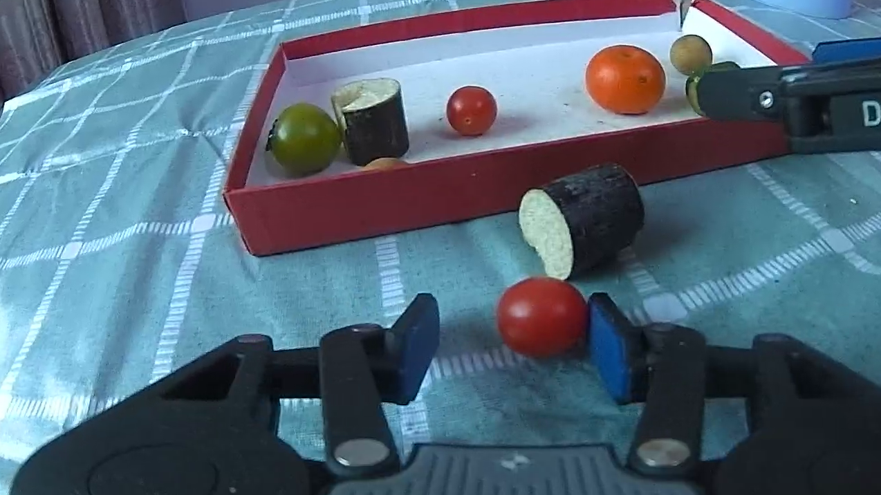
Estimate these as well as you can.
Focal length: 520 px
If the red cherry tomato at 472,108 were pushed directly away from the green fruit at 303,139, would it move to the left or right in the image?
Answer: right
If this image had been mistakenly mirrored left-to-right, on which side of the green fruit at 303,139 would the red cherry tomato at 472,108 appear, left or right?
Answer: left
